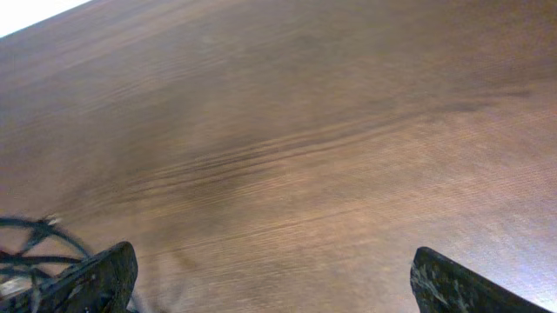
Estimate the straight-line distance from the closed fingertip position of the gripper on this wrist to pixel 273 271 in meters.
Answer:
0.211

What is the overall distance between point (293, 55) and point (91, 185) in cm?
32.5

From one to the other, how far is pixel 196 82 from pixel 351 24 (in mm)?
224

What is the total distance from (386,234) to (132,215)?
0.297 meters

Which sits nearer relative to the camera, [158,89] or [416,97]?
[416,97]

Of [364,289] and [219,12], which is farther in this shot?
[219,12]

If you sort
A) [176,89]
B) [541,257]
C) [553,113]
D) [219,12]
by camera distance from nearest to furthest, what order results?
[541,257]
[553,113]
[176,89]
[219,12]

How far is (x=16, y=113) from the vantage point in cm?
47.1

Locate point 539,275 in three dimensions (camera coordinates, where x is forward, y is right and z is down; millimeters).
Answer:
(237, 222, 101)

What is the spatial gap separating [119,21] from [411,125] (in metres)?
0.501

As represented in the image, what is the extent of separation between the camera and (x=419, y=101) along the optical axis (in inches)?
12.28

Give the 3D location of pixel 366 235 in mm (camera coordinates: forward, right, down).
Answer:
(279, 90, 79)

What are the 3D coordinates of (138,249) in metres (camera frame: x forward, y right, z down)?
(0.333, -0.163, 0.112)

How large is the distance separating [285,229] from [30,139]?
434mm

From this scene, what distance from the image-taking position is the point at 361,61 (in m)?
0.346

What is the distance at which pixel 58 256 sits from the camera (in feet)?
1.168

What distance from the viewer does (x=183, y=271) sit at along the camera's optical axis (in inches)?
12.25

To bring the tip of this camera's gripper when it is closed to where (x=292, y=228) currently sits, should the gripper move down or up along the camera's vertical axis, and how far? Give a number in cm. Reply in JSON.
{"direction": "down", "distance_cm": 4.2}

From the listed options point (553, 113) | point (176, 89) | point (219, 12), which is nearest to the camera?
point (553, 113)

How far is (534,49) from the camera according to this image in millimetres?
301

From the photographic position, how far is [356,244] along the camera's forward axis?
0.279m

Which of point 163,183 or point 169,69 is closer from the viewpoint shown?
point 163,183

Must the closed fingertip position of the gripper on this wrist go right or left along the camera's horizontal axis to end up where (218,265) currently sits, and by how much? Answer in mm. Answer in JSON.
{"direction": "left", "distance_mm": 61}

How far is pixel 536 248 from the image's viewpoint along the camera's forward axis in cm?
24.3

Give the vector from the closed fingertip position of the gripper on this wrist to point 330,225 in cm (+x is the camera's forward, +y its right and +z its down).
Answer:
(19.6, 5.6, 3.7)

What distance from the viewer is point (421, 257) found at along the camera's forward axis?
0.089 metres

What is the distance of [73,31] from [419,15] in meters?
0.575
